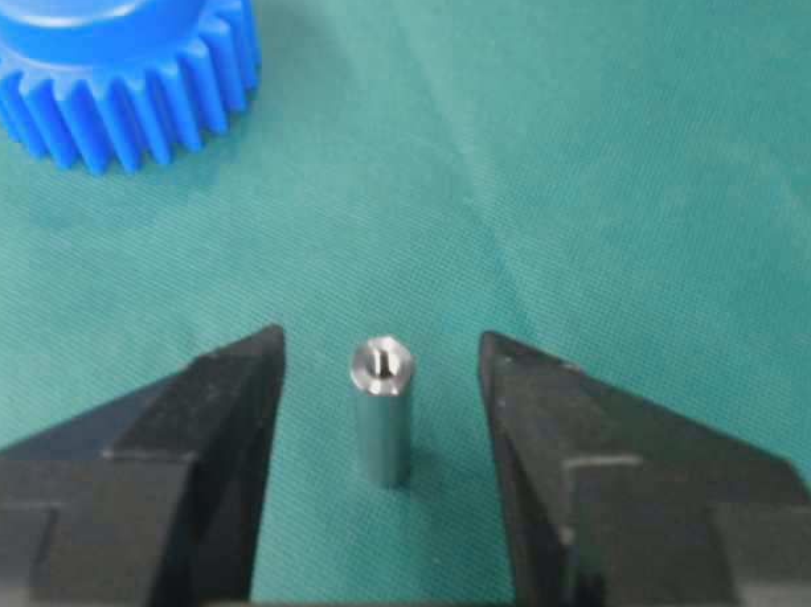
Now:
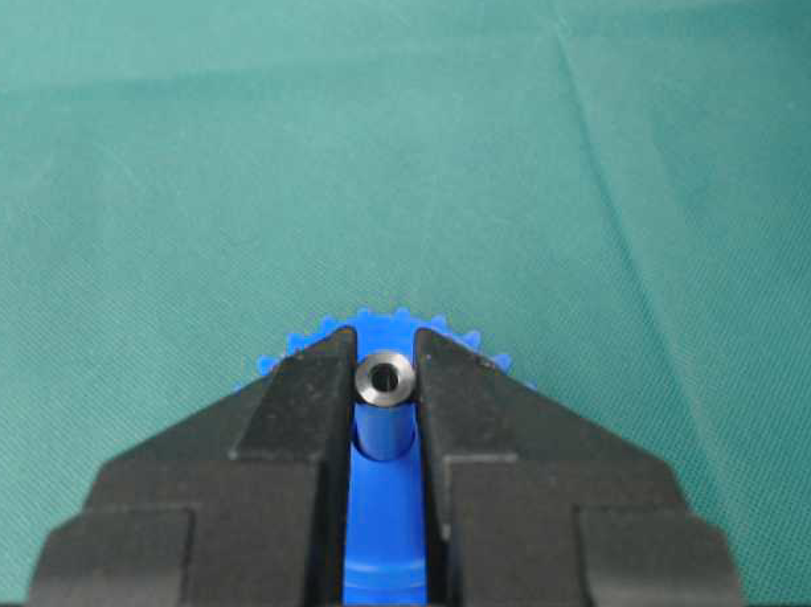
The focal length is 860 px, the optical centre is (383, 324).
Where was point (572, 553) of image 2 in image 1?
on the gripper
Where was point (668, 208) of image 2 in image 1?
out of view
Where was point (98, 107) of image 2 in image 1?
out of view
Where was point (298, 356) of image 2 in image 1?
on the gripper
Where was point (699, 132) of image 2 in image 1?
out of view
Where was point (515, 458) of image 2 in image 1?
on the gripper
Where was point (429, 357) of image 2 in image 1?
on the gripper
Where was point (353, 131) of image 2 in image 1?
out of view
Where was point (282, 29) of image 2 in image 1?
out of view
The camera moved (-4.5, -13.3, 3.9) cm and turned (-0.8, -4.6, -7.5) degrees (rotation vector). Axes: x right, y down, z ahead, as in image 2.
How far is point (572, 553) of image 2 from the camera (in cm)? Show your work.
Match in image 1: it moves with the camera, so can't triangulate
Depth: about 8.0 cm
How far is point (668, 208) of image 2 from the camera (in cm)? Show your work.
Match in image 1: out of view, so can't triangulate
Depth: about 26.8 cm
